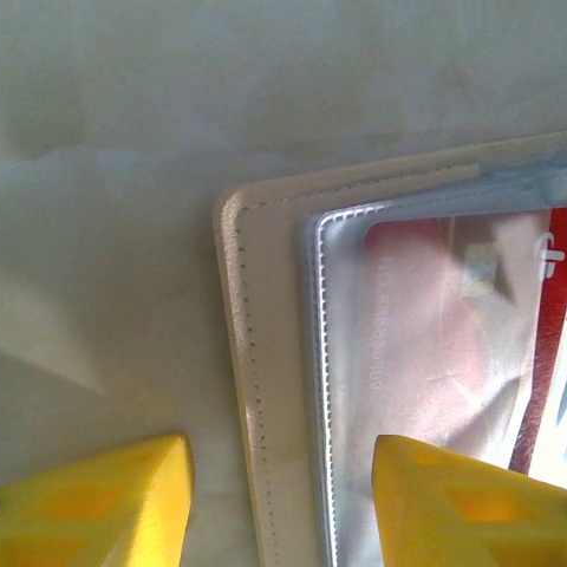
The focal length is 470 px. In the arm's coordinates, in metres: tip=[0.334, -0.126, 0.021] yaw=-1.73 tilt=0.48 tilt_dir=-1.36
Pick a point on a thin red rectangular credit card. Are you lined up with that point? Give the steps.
Thin red rectangular credit card: pixel (464, 301)
Spot straight below the gripper: (270, 444)
Gap right in the picture ~ 0.041 m
Gap up in the picture ~ 0.030 m
Picture right, in the arm's axes = (cos(yaw), sin(yaw)) = (cos(-1.73), sin(-1.73)) = (-0.159, -0.987)
Picture up, in the arm's axes = (-sin(yaw), cos(yaw)) = (0.987, -0.159)
Move = gap right * picture right + gap up * picture up = 0.041 * (-0.159, -0.987) + 0.030 * (0.987, -0.159) = (0.023, -0.045) m
Goal = tip + move = (0.334, -0.126) + (0.023, -0.045) = (0.357, -0.171) m
Length of the move = sqrt(0.023**2 + (-0.045)**2) = 0.051 m
Lined up (within 0.02 m)? 0.051 >= 0.02, so no
